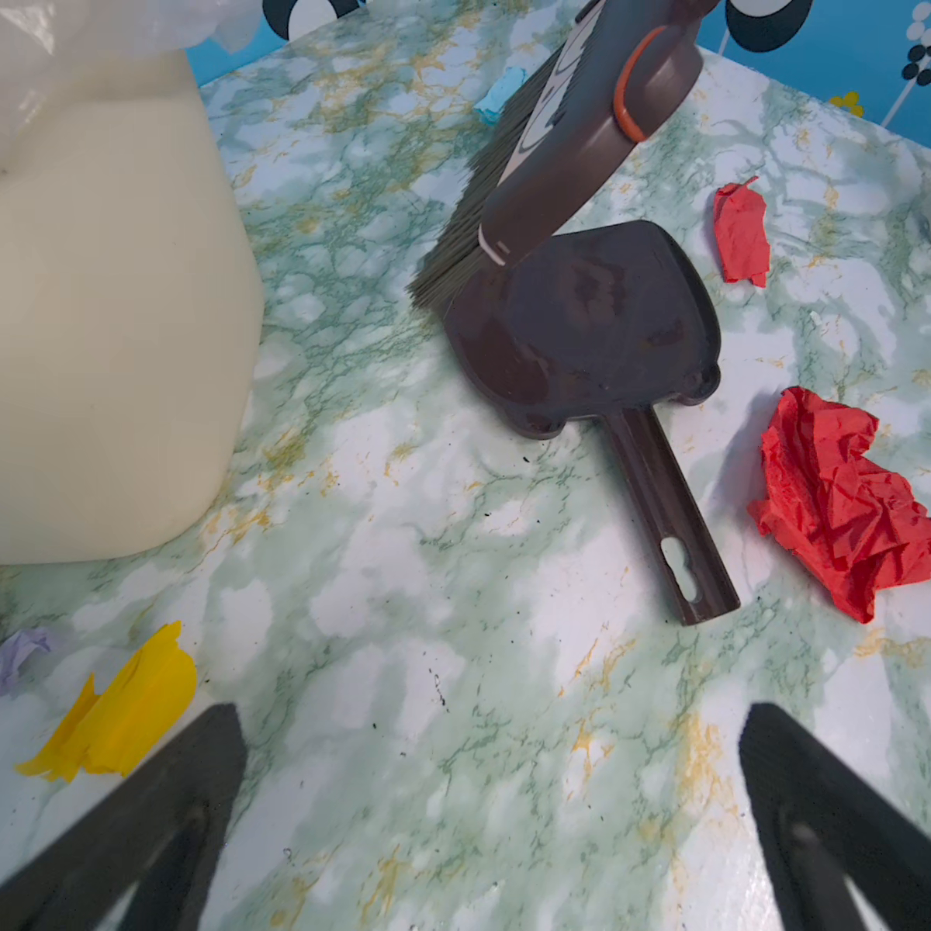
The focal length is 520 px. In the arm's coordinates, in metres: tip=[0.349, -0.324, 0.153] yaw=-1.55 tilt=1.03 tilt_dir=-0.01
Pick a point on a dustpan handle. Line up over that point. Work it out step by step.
Dustpan handle: pixel (640, 444)
Spot straight below the gripper: (468, 760)
Offset right in the image ~ 0.088 m
Offset up in the image ~ 0.131 m
Image right, in the arm's axes = (cos(yaw), sin(yaw)) = (cos(-1.55), sin(-1.55)) = (0.021, -1.000)
Image up, in the arm's axes = (-sin(yaw), cos(yaw)) = (1.000, 0.021)
Move = offset right * image right + offset up * image up = 0.088 * (0.021, -1.000) + 0.131 * (1.000, 0.021) = (0.133, -0.085) m
Target = tip + move = (0.349, -0.324) + (0.133, -0.085) = (0.482, -0.409) m
Length of the move = sqrt(0.133**2 + (-0.085)**2) = 0.158 m
Lined up before the move (within 0.02 m)? 0.158 >= 0.02, so no
